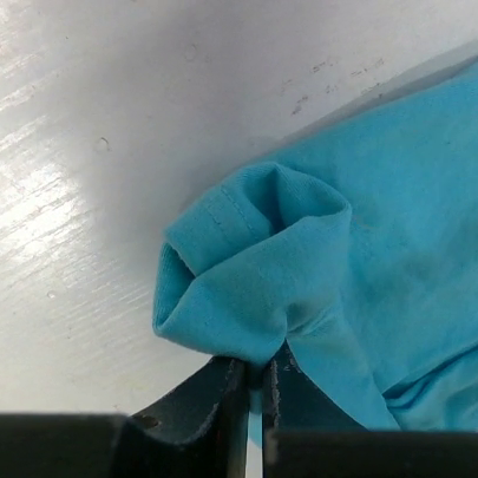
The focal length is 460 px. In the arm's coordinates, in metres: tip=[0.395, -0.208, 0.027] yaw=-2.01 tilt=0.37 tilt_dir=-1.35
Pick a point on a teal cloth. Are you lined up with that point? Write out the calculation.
Teal cloth: pixel (257, 281)
Spot straight below the gripper: (250, 310)
Gap right in the picture ~ -0.002 m
Gap up in the picture ~ 0.029 m
Picture right, in the arm's axes = (cos(yaw), sin(yaw)) = (cos(-2.01), sin(-2.01)) = (-0.425, -0.905)
Picture up, in the arm's axes = (-sin(yaw), cos(yaw)) = (0.905, -0.425)
Move = gap right * picture right + gap up * picture up = -0.002 * (-0.425, -0.905) + 0.029 * (0.905, -0.425) = (0.027, -0.011) m
Target = tip + move = (0.395, -0.208) + (0.027, -0.011) = (0.422, -0.219) m
Length of the move = sqrt(0.027**2 + (-0.011)**2) = 0.029 m
Lined up (within 0.02 m)? 0.029 >= 0.02, so no
